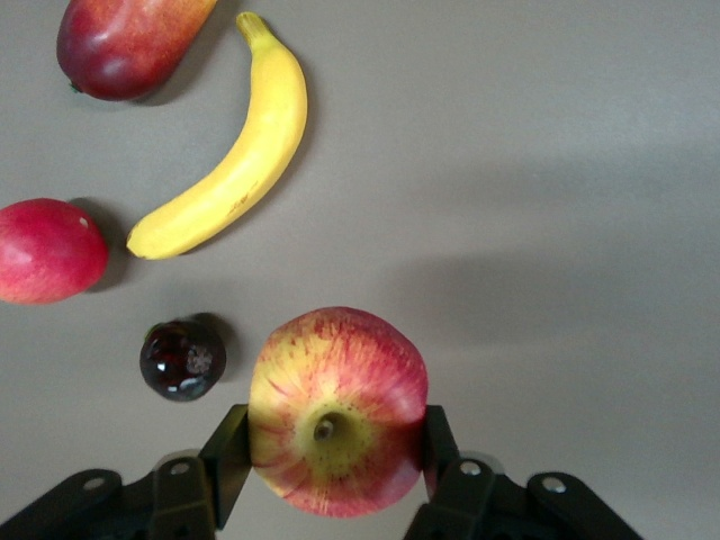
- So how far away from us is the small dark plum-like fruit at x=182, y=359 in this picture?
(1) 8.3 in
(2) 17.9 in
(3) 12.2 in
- (3)
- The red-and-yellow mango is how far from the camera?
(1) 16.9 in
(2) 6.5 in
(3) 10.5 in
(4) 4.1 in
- (3)
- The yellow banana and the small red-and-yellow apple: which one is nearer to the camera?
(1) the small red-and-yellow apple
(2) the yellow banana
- (1)
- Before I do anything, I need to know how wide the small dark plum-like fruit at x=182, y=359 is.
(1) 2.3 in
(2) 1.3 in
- (1)
